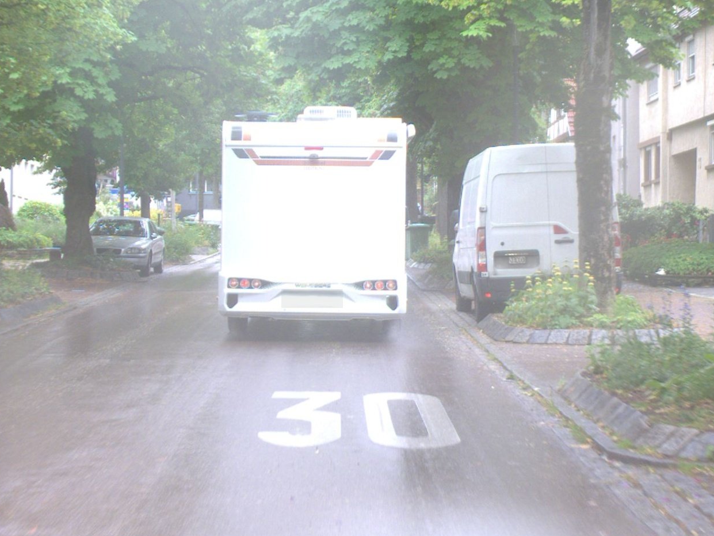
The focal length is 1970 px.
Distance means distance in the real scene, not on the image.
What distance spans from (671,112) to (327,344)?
39480 mm

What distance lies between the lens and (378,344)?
905 inches

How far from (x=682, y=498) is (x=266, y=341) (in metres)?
12.5

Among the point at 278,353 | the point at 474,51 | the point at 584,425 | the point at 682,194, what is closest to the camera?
the point at 584,425

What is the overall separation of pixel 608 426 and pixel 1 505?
204 inches

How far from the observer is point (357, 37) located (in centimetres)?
3601

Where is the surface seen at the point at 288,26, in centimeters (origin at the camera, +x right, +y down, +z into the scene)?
(-151, -531, 4363)

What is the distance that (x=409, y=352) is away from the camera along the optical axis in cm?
2175

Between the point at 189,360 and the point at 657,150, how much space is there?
44.6m

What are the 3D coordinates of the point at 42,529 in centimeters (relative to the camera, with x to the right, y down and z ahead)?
(-152, 126, 955)

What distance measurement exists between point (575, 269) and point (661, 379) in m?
8.57

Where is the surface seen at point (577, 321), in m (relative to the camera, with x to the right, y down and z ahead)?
(2.58, 0.62, 23.03)

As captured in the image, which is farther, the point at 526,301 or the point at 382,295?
the point at 526,301

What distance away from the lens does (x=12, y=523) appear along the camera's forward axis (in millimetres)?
9781

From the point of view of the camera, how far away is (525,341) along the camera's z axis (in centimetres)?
2313

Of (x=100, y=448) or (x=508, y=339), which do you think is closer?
(x=100, y=448)

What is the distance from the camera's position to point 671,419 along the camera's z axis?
42.6 feet

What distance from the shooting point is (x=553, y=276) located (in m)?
27.0

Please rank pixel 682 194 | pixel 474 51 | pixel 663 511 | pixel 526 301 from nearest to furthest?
1. pixel 663 511
2. pixel 526 301
3. pixel 474 51
4. pixel 682 194

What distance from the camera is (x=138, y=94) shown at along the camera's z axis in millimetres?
46718

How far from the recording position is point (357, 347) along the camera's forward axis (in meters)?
22.8

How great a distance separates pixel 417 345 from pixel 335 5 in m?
15.3

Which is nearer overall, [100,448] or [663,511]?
[663,511]
